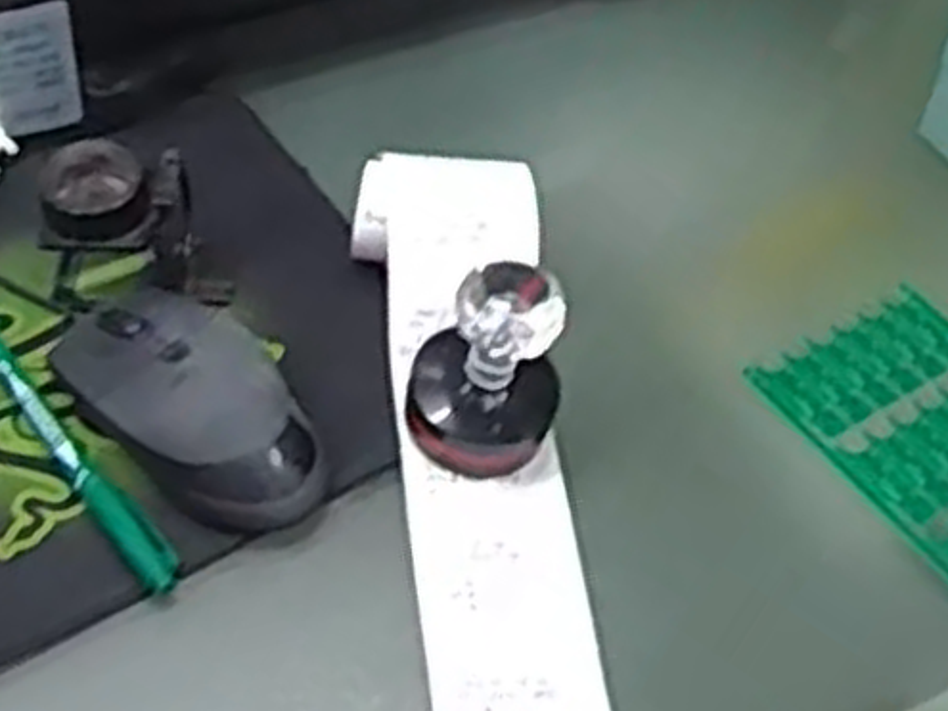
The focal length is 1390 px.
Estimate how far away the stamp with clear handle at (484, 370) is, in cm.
47.8
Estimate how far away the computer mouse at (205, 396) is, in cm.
48.9
